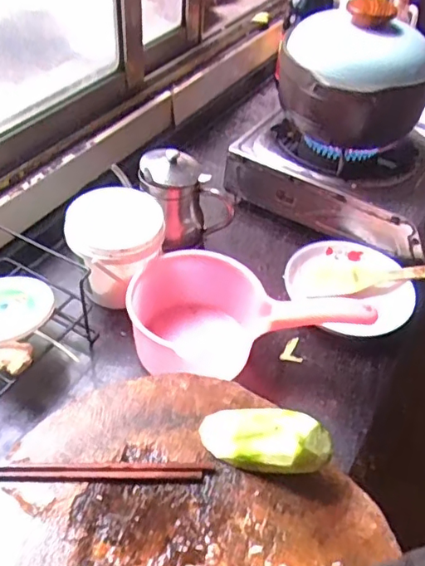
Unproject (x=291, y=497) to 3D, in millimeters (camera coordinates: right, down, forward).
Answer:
(76, 204, 514)

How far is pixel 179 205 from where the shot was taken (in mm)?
778

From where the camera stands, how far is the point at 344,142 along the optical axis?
0.82 meters

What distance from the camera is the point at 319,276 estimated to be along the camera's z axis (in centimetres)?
78.6

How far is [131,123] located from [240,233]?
27.0 cm

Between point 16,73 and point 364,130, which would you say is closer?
point 364,130

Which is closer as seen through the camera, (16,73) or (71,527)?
(71,527)

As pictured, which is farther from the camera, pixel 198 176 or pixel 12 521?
pixel 198 176

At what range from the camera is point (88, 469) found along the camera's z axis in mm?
521

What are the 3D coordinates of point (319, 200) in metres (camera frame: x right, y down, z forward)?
(0.164, -0.127, 0.833)

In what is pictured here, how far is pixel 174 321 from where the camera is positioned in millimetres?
750

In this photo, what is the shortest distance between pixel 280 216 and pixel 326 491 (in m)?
0.47

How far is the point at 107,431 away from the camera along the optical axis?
0.55 metres

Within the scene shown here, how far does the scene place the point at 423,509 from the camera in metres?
1.29

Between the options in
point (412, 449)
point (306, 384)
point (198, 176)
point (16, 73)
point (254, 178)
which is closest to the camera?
point (306, 384)

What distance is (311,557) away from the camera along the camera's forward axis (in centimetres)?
48.0

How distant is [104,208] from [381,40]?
1.462 feet

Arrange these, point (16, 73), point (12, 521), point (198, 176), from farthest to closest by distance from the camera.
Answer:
point (16, 73) → point (198, 176) → point (12, 521)

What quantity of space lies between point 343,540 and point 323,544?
1.9cm

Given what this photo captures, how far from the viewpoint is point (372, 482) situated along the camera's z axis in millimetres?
1320

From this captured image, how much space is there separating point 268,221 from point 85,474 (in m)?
0.51

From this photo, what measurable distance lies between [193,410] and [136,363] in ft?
0.51

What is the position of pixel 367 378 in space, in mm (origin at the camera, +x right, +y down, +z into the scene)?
(204, 125, 709)
